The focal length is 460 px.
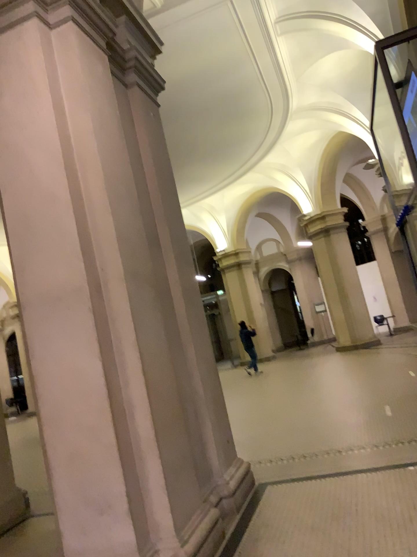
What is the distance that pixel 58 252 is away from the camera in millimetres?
3125

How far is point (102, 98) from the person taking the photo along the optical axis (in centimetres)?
355

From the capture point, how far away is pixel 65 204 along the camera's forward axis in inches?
124

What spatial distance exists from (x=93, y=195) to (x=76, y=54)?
107 centimetres

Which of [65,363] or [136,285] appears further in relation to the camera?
[136,285]

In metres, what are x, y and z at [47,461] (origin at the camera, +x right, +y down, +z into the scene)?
(-1.06, 1.25, 3.07)

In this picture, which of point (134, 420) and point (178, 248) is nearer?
point (134, 420)

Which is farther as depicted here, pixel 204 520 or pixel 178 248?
pixel 178 248

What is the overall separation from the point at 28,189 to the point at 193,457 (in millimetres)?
2316

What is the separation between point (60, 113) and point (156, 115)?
1.67 m

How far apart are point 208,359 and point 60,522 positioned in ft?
6.19

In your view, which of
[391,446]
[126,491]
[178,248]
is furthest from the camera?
[391,446]

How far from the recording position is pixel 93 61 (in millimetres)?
3549

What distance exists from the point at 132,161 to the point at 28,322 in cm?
156

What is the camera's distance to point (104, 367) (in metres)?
3.00

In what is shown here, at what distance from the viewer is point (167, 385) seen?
3361mm

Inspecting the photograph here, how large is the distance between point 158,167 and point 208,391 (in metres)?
2.15

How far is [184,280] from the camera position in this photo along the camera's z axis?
169 inches

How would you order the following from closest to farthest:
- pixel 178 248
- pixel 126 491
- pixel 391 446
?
pixel 126 491, pixel 178 248, pixel 391 446

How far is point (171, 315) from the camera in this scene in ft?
12.9

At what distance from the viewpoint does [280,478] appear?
4.39 m

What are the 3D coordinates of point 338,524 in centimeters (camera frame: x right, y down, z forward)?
(92, 176, 325)

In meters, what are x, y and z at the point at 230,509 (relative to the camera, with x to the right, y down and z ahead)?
(0.18, 1.82, 3.57)
